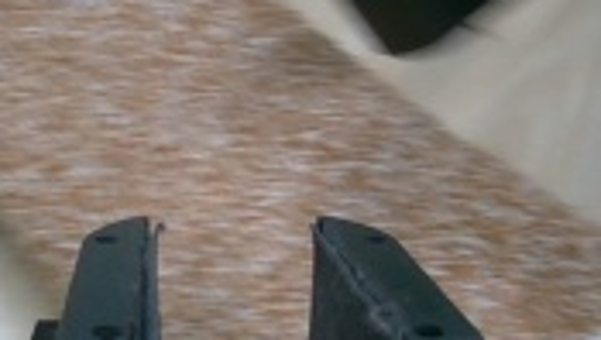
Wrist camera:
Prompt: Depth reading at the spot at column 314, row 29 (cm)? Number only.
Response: 20.9

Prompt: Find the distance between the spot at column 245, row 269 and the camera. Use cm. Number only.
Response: 15.0

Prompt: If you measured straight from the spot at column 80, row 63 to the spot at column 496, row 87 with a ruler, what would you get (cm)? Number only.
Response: 13.0

